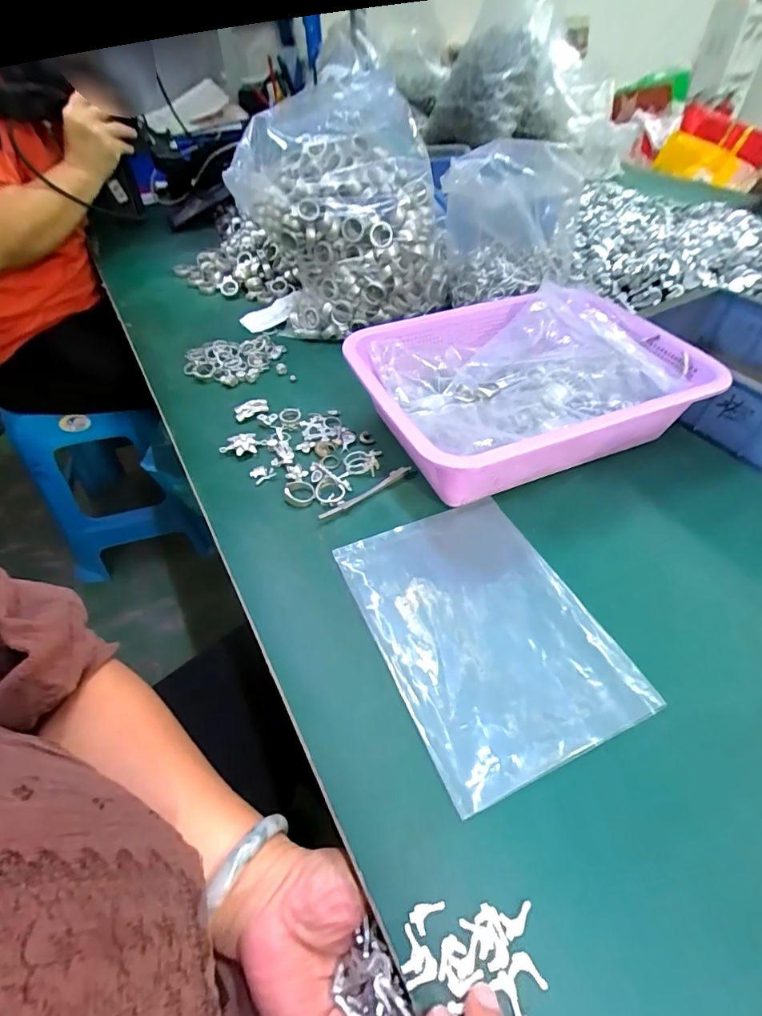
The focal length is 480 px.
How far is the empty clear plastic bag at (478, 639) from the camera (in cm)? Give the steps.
Endpoints: (436, 514), (561, 765)
Real span ≈ 19.9 cm
Span in pixels = √((561 − 436)² + (765 − 514)²) = 280 px
Distance from the camera = focal length × real span ÷ span in pixels = 480 × 19.9 ÷ 280 = 34.1 cm
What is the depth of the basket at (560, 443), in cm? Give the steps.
Endpoints: (413, 463), (719, 363)
Real span ≈ 31.1 cm
Span in pixels = √((719 − 413)² + (463 − 363)²) = 322 px
Distance from the camera = focal length × real span ÷ span in pixels = 480 × 31.1 ÷ 322 = 46.4 cm
